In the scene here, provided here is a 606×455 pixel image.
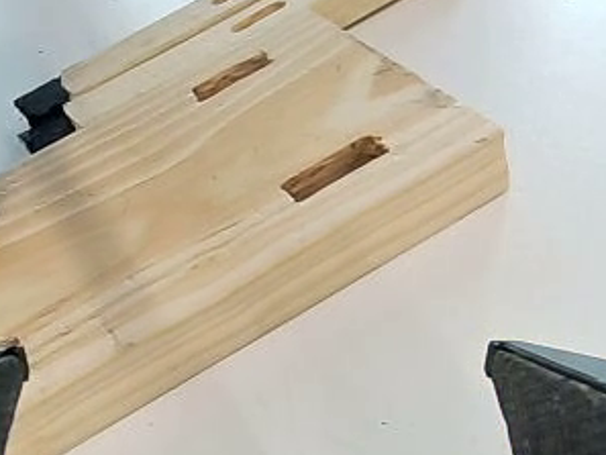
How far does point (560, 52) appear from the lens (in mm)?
284

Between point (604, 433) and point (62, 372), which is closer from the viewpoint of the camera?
point (604, 433)

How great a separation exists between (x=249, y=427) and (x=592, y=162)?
0.150 metres

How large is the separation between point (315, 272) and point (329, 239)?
0.47 inches

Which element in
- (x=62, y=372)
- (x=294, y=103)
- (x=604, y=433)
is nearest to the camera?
(x=604, y=433)

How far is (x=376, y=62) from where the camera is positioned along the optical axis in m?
0.267

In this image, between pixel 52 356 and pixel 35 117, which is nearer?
pixel 52 356

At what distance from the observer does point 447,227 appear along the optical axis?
0.738 ft

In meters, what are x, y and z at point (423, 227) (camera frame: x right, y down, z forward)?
(0.041, 0.001, 0.221)

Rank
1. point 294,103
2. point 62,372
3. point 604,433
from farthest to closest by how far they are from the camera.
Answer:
point 294,103 → point 62,372 → point 604,433

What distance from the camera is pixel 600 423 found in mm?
70

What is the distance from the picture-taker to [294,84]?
0.271 m

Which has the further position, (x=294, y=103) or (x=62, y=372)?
(x=294, y=103)

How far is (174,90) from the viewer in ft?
0.970

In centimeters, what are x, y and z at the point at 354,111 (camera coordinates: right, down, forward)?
(1.9, -4.3, 24.8)

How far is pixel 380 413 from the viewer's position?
7.05 inches

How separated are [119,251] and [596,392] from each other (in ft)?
0.593

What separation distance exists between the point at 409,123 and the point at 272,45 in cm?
9.6

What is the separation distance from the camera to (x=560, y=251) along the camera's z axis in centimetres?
20.7

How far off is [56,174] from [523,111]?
192 millimetres

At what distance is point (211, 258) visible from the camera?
0.691ft

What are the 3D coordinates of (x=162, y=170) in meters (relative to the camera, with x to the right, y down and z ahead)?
(-0.056, -0.022, 0.250)
